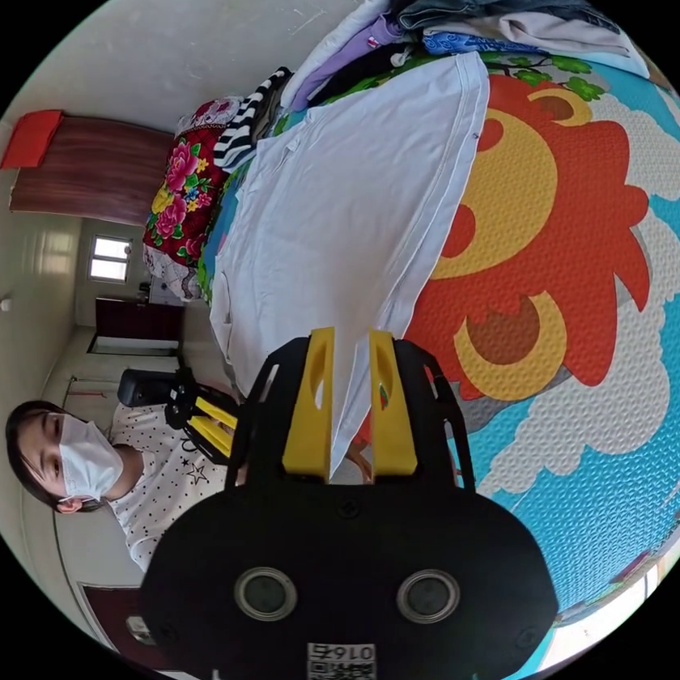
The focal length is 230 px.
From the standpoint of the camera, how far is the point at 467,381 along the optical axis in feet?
0.541

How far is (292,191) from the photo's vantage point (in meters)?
0.389

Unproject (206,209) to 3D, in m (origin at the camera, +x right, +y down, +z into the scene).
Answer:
(-0.639, -0.608, 0.865)

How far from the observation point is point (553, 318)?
4.65 inches

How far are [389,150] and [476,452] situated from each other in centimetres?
35.1

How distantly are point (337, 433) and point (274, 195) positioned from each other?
1.601 feet

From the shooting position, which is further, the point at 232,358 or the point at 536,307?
the point at 232,358

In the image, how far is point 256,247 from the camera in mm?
477

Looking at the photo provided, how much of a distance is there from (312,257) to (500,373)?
0.283m

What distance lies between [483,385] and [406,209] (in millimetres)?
191

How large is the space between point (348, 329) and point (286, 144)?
1.694ft

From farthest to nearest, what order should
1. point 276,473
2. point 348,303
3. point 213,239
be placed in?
point 213,239
point 348,303
point 276,473

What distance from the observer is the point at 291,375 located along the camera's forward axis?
0.087m

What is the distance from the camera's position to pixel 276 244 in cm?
41.1

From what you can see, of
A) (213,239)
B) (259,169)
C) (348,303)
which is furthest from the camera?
(213,239)

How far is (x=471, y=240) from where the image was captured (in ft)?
0.542

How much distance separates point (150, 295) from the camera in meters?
3.683

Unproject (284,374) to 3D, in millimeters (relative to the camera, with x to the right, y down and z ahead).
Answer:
(-22, 13, 87)

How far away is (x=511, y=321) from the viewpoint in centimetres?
14.2

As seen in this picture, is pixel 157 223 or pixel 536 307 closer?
pixel 536 307

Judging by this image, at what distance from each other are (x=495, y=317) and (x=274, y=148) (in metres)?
0.669

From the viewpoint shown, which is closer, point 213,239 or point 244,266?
point 244,266

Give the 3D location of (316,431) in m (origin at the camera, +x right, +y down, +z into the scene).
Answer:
(-0.008, 0.029, 0.069)
